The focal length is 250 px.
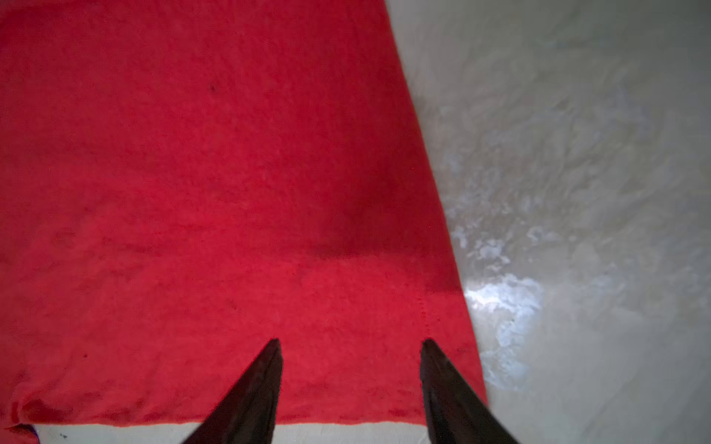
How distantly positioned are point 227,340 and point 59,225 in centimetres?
12.6

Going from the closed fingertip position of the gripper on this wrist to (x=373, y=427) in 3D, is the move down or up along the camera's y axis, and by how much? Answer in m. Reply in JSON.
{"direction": "down", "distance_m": 0.068}

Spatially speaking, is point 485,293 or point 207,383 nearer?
point 485,293

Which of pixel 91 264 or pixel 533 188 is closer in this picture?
pixel 533 188

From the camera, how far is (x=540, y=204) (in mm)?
104

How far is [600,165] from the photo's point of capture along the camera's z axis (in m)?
0.097

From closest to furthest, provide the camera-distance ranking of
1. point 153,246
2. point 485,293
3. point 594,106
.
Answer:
point 594,106
point 485,293
point 153,246

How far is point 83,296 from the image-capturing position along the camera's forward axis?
0.548ft

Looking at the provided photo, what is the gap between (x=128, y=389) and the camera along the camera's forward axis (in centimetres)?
18.0

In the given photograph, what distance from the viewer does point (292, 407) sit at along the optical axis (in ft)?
0.510

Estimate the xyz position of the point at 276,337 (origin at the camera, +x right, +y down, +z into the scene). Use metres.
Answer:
(-0.044, 0.065, 0.146)

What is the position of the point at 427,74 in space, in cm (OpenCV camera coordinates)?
(3.1, -5.5, 10.0)

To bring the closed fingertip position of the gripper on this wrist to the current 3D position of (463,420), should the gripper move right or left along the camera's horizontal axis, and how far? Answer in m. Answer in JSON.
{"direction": "right", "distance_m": 0.029}

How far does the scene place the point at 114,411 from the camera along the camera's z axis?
0.188 m

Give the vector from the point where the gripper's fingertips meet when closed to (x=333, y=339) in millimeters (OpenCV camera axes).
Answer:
(-9, 13, 45)

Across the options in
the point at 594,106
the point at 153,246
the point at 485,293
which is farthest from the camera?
the point at 153,246

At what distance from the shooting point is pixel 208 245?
13.9 cm

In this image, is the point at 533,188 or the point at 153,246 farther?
the point at 153,246

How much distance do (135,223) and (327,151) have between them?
0.122 meters

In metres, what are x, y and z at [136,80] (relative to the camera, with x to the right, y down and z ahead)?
(-0.106, -0.064, 0.122)

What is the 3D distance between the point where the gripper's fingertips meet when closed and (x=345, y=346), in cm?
4.8

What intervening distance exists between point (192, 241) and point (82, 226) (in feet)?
0.253

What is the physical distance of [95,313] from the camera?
6.66 inches

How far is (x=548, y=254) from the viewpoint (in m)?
0.108

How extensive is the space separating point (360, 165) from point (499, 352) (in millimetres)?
110

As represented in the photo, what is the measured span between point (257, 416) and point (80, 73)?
6.84 inches

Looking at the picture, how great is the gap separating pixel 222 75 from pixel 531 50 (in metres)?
0.128
